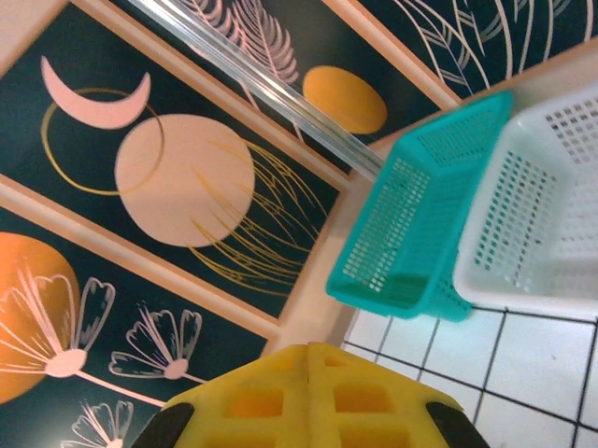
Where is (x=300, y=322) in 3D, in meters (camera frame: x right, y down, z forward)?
(0.003, 0.194, 0.756)

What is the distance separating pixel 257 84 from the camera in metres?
0.734

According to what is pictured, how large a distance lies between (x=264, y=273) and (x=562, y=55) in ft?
1.880

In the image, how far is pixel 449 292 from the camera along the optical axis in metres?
0.461

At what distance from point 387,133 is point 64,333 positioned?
0.681 meters

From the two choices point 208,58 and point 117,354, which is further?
point 208,58

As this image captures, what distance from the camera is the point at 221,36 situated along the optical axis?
697 millimetres

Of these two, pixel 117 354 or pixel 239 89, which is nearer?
pixel 117 354

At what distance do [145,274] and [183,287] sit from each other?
7.0cm

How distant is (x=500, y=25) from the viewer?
455mm

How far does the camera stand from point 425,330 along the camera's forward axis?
55.1 cm

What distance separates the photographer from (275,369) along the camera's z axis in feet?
0.250

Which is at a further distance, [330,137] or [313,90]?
[330,137]

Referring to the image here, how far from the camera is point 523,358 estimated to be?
1.349ft

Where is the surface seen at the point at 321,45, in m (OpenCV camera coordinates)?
(0.039, -0.305, 0.613)

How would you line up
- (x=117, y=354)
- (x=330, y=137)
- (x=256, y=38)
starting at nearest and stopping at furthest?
1. (x=117, y=354)
2. (x=256, y=38)
3. (x=330, y=137)

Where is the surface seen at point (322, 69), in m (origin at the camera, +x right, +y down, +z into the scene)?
(0.043, -0.286, 0.663)

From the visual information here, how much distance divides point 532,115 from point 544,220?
132 millimetres

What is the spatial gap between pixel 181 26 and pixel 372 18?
1.189 ft

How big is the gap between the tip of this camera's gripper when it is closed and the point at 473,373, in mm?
442

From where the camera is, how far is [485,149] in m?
0.482

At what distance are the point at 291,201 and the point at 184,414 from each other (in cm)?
71.6

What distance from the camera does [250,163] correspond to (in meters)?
0.741

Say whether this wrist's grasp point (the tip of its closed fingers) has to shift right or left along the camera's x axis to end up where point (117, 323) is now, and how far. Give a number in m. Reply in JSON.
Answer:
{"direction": "left", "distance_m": 0.307}

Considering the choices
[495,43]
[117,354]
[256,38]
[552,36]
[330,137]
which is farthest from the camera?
[330,137]

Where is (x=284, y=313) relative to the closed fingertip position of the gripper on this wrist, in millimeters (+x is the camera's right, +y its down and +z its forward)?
(-31, 138, 651)

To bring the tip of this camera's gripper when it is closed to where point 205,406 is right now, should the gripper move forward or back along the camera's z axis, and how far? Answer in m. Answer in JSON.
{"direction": "back", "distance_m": 0.030}
